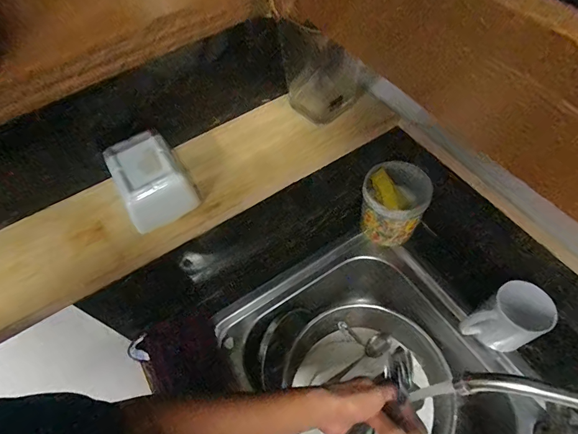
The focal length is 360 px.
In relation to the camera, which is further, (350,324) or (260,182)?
(350,324)

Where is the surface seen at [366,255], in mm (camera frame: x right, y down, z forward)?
(152, 76, 711)

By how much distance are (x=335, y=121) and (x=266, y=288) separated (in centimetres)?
38.5

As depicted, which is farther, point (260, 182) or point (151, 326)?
point (151, 326)

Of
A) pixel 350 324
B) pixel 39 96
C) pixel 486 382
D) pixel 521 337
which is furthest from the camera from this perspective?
pixel 350 324

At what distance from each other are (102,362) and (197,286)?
0.191 metres

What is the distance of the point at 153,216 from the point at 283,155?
0.465 ft

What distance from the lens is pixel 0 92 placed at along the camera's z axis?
164mm

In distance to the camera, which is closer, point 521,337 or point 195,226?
point 195,226

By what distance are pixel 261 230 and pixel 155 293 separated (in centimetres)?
21.1

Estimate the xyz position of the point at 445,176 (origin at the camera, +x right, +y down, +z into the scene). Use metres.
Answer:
(0.279, -0.073, 0.650)

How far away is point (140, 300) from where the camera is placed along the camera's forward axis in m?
0.611

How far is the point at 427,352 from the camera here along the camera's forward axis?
0.707 m

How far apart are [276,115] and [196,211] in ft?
0.464

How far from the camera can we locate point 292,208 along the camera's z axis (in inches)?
26.52

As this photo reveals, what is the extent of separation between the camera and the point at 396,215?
0.613 meters

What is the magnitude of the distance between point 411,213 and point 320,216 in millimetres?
170

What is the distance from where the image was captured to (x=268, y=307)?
2.198 ft

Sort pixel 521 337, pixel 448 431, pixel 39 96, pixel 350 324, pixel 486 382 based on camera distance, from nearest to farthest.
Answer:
pixel 39 96 < pixel 486 382 < pixel 521 337 < pixel 448 431 < pixel 350 324

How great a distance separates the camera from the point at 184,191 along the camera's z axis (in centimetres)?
33.1

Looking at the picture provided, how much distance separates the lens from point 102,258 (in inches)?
12.85

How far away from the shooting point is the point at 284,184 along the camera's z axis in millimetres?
371

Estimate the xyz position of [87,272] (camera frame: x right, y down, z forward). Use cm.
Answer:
(-17.7, 4.9, 32.1)
